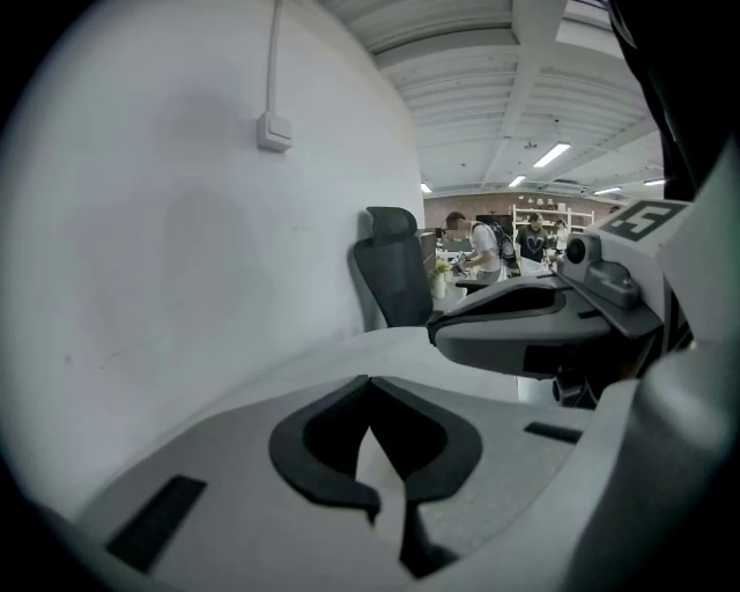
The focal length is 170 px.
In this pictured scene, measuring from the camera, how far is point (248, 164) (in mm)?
303

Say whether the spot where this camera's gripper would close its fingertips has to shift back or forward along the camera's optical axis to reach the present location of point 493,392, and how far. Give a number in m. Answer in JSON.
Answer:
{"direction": "forward", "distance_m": 0.146}

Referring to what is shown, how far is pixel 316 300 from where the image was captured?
0.541m

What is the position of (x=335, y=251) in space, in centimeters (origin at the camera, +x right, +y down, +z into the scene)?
(-11.6, -15.6, 61.2)

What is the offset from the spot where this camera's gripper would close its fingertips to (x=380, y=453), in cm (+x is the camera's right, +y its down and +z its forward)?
(1.0, 17.1, 8.7)

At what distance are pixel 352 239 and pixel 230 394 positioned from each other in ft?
2.116

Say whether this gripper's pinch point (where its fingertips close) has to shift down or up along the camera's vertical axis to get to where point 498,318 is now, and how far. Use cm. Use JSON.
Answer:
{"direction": "up", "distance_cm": 4.0}

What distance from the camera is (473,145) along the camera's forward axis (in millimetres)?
2213

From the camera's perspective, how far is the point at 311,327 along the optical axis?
1.731 ft

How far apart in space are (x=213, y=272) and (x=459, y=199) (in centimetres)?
598.5

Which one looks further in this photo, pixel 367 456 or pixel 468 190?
pixel 468 190

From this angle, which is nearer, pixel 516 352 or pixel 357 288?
pixel 516 352

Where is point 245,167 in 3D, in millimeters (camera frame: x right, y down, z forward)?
(-280, -293, 299)

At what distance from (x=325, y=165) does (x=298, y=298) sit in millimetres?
464

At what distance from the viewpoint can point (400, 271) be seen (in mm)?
839

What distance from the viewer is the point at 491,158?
8.555 feet

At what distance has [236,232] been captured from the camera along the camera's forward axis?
0.313 metres

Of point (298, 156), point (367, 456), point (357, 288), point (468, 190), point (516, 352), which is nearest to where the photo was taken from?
point (516, 352)

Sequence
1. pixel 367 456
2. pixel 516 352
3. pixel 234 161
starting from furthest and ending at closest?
pixel 234 161 > pixel 367 456 > pixel 516 352

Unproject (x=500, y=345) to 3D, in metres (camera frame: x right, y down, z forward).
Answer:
(0.068, 0.026, 0.076)

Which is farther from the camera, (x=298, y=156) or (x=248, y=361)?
(x=298, y=156)

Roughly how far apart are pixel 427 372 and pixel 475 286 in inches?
28.01

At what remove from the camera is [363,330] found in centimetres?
81.3

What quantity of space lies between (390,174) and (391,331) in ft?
3.467

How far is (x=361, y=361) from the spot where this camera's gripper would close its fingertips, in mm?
308

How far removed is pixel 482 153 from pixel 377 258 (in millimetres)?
3738

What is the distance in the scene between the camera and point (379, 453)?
0.645 ft
